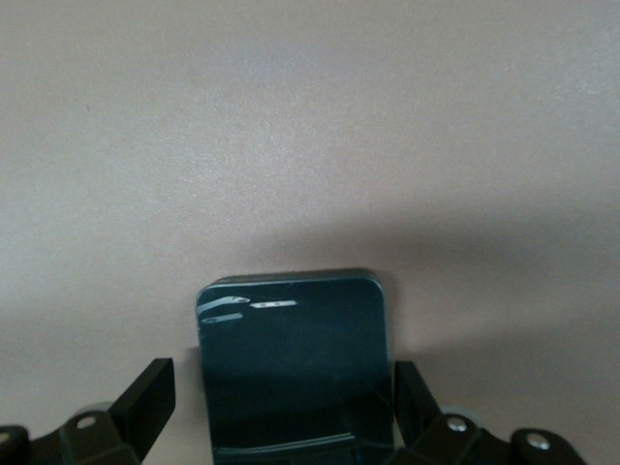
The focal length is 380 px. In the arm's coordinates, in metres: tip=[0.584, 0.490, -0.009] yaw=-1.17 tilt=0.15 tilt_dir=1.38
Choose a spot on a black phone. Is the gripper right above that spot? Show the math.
Black phone: pixel (296, 368)
Where the gripper would land: (287, 370)
Gap right in the picture ≈ 0.008 m
Gap up in the picture ≈ 0.009 m
Picture right, in the arm's axes = (cos(yaw), sin(yaw)) = (cos(-1.17), sin(-1.17)) = (0.390, -0.921)
Picture up, in the arm's axes = (-sin(yaw), cos(yaw)) = (0.921, 0.390)
Move = gap right * picture right + gap up * picture up = 0.008 * (0.390, -0.921) + 0.009 * (0.921, 0.390) = (0.011, -0.004) m
Goal = tip + move = (0.584, 0.490) + (0.011, -0.004) = (0.595, 0.486) m
Distance to move = sqrt(0.011^2 + (-0.004)^2) = 0.012 m
Lined up (within 0.02 m)? 0.012 < 0.02, so yes
